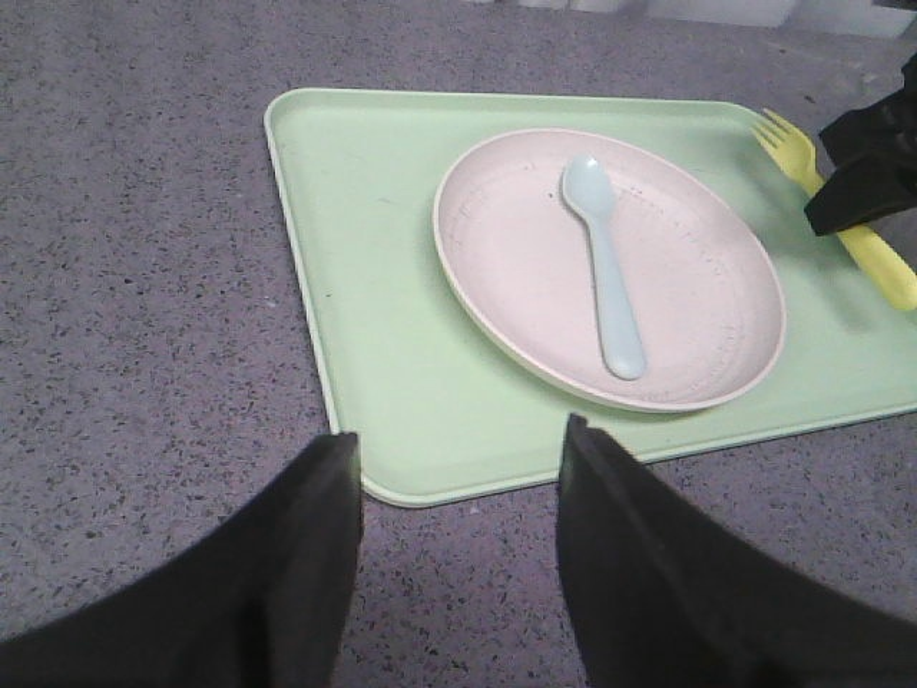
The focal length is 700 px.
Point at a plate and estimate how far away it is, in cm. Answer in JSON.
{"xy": [705, 293], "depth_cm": 41.0}
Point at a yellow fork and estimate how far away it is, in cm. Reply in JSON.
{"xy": [784, 142], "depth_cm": 46.2}
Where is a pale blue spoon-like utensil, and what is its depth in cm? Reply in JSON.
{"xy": [588, 189], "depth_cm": 43.5}
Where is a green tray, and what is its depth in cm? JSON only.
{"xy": [453, 423], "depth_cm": 32.0}
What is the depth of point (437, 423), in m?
0.318
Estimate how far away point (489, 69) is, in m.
0.518
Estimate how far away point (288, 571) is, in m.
0.080
